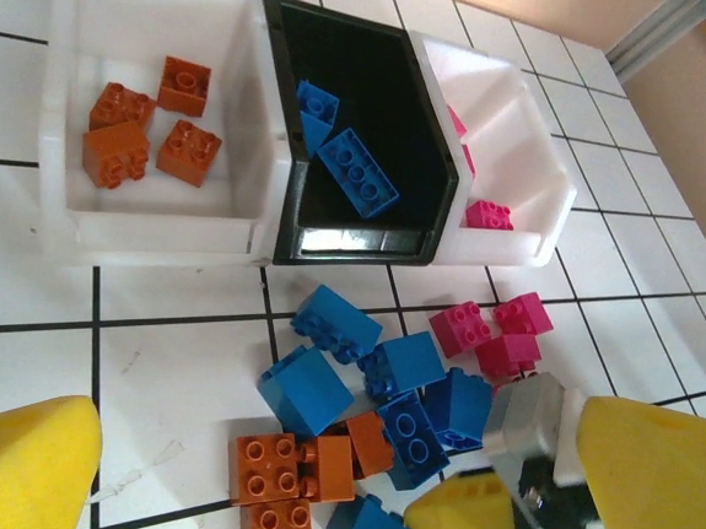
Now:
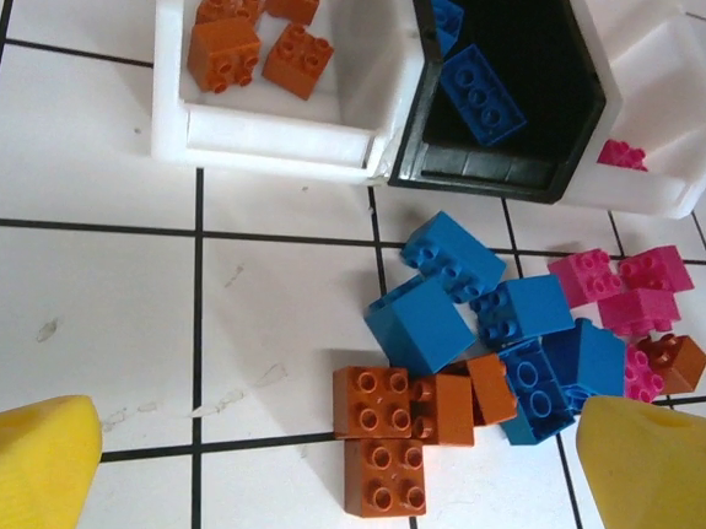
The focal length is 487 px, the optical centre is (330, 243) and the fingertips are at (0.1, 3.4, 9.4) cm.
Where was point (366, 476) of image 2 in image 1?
out of view
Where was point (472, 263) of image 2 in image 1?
[350, 329]
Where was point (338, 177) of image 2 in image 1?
[226, 261]
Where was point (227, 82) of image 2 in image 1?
[121, 178]
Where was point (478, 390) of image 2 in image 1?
[357, 447]
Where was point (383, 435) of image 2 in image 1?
[271, 498]
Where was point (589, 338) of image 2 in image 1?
[459, 386]
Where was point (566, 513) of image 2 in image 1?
out of view
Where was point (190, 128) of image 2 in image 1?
[80, 232]
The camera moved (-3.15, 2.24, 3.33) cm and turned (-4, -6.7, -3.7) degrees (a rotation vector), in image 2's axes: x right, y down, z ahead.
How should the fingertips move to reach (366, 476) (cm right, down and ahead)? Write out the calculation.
In image 1: out of view, so can't triangulate
Estimated depth ≈ 21.0 cm
Right of the camera = (x - centre x) · depth / focal length = (366 - 330) · 21.0 / 487 = 1.6 cm
Down from the camera = (y - centre y) · depth / focal length = (476 - 243) · 21.0 / 487 = 10.0 cm
Offset = (right, down, depth) - fingertips = (1.6, 10.0, 21.0) - (0.1, 3.4, 9.4) = (1.5, 6.6, 11.6) cm
If I closed now, would that point be between the fingertips? no
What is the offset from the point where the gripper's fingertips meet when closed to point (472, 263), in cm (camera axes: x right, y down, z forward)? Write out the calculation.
In image 1: (350, 329)
Lens distortion: small
Without the rotation = (350, 329) rotated by (4, 6.7, 3.7) degrees = (403, 298)
Disparity in x = 403 - 472 = -69 px
Pixels from centre = 403 - 330 = 73 px
Depth = (focal length · move right - pixels from centre · move ahead) / disparity = (487 · (-3.15) - 73 · 3.33) / (-69) = (-1534.05 - 243.09) / (-69) = -1777.14 / (-69) = 25.8 cm
Right of the camera = (x - centre x) · depth / focal length = (472 - 330) · 25.8 / 487 = 7.5 cm
Down from the camera = (y - centre y) · depth / focal length = (263 - 243) · 25.8 / 487 = 1.1 cm
Offset = (right, down, depth) - fingertips = (7.5, 1.1, 25.8) - (0.1, 3.4, 9.4) = (7.4, -2.3, 16.4) cm
If I closed now, would that point be between the fingertips? no
